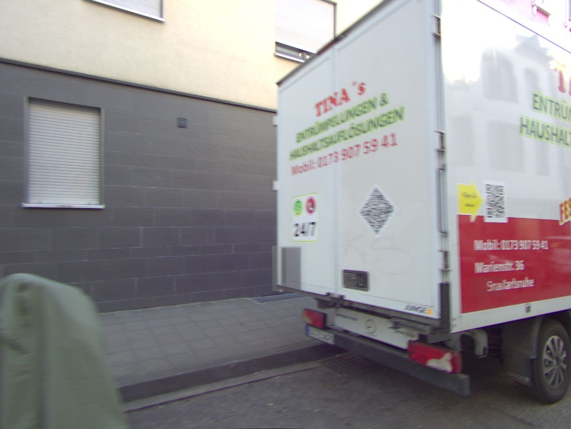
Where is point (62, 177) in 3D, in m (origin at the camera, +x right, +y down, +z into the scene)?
(-3.12, -0.50, 4.80)

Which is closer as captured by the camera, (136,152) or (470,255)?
(470,255)

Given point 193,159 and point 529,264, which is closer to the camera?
point 529,264

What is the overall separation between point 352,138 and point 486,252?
130 cm

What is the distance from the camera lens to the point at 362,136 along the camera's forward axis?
9.57 feet

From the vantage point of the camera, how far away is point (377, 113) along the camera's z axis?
278cm

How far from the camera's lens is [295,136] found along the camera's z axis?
3726mm

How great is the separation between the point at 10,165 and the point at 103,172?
1093mm

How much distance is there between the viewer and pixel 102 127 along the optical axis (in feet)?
16.4

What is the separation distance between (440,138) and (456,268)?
83cm

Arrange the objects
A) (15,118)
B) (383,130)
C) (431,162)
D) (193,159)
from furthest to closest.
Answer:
(193,159) > (15,118) > (383,130) > (431,162)

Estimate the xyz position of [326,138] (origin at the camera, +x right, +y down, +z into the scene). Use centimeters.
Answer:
(38, -69, 336)

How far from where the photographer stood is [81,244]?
483 cm

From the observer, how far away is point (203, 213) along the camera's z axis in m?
5.86

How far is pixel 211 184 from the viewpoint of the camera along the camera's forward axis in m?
5.89

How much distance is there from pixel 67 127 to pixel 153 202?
1.52 metres

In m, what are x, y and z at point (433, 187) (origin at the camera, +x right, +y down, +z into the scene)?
(0.97, -0.17, 2.36)

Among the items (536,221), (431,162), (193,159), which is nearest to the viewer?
(431,162)

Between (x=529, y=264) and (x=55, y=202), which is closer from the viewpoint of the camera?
(x=529, y=264)

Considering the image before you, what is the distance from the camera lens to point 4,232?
14.4 feet

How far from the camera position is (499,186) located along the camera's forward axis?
2.65 m

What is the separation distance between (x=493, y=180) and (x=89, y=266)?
195 inches

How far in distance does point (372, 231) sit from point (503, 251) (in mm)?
953
